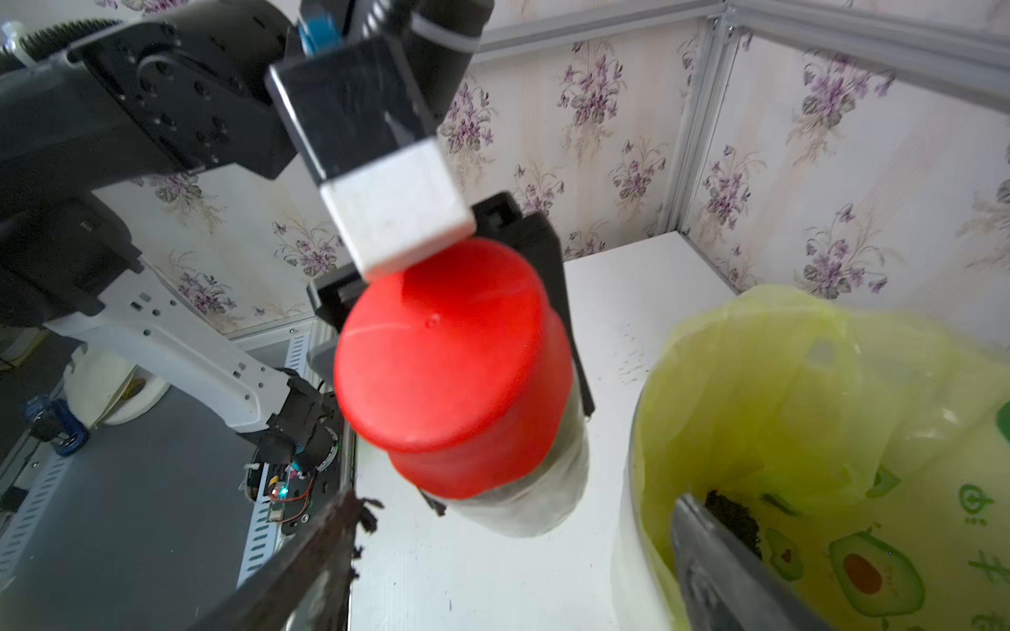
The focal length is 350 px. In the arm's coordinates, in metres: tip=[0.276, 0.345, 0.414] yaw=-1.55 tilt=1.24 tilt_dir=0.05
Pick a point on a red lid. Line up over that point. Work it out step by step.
Red lid: at (454, 353)
Spot straight below the gripper: (510, 515)
Offset right in the image ≈ -0.010 m
Offset up in the image ≈ 0.019 m
Image right, in the arm's axes = (cos(yaw), sin(yaw)) = (cos(-1.55), sin(-1.55)) = (0.021, -1.000)
Image up, in the arm's axes = (-sin(yaw), cos(yaw)) = (1.000, 0.021)
Move = offset right · image right + offset up · image up = -0.010 · (0.021, -1.000) + 0.019 · (1.000, 0.021) = (0.019, 0.010) m
New position = tip + move = (0.276, 0.345) + (0.019, 0.010) = (0.295, 0.355) m
Distance to move = √(0.019² + 0.010²) = 0.021 m
Lined up before moving (within 0.02 m)? 0.021 ≥ 0.02, so no
